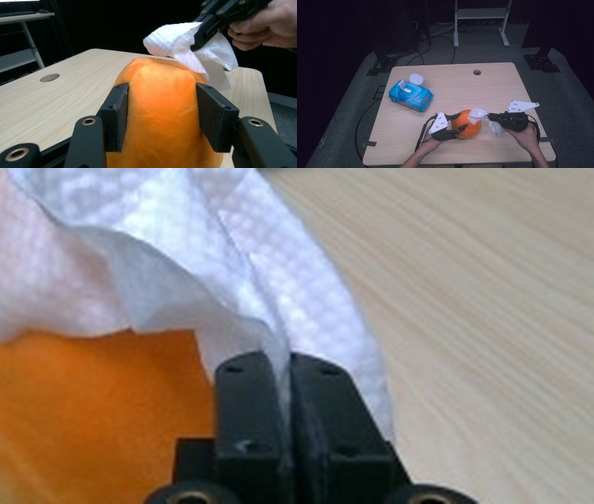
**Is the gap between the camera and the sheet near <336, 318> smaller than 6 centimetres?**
no

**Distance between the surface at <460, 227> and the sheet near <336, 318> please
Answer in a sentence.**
The distance separating the surface at <460, 227> and the sheet near <336, 318> is roughly 26.8 centimetres.

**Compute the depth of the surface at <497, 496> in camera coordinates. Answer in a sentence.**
The surface at <497, 496> sits 25.1 centimetres from the camera.

